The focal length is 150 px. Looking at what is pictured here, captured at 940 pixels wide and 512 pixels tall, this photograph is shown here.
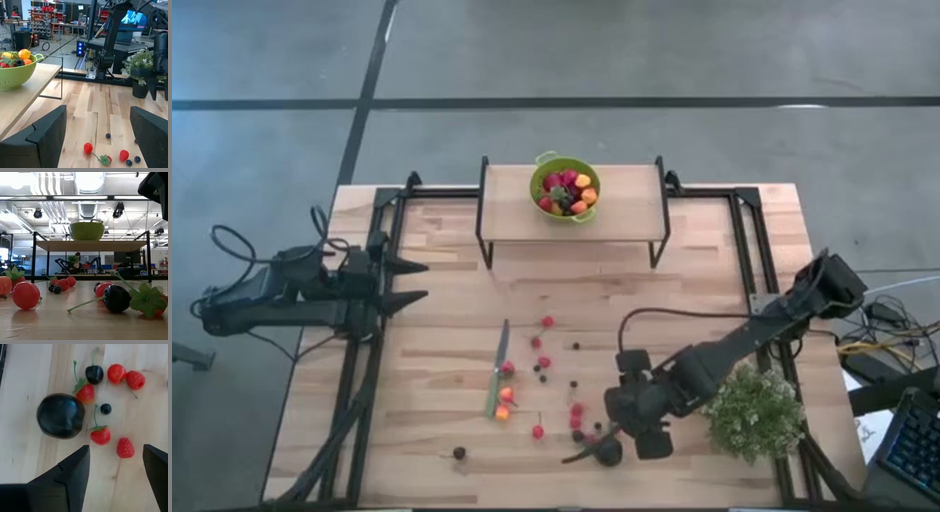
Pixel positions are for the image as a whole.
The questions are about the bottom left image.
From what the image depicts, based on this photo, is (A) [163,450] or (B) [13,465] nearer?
(A) [163,450]

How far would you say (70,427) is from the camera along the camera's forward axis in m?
0.179

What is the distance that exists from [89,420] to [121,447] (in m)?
0.058

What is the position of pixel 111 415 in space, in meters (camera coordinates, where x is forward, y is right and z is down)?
(0.209, 0.038, -0.017)

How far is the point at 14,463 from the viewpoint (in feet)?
0.754

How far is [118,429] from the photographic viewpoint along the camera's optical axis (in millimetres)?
207

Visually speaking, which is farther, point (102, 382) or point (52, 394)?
point (102, 382)

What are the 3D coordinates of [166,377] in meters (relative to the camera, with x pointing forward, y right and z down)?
(0.197, 0.114, -0.070)

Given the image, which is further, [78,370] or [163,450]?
[78,370]

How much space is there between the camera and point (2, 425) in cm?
23.4

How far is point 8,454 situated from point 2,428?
3.8 centimetres

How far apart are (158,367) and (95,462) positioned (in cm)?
15.8

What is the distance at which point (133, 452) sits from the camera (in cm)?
19.6

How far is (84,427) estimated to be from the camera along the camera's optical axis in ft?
0.704

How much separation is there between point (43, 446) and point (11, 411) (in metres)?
0.067

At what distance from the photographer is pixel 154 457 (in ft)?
0.292

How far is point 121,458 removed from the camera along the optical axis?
20.6 centimetres
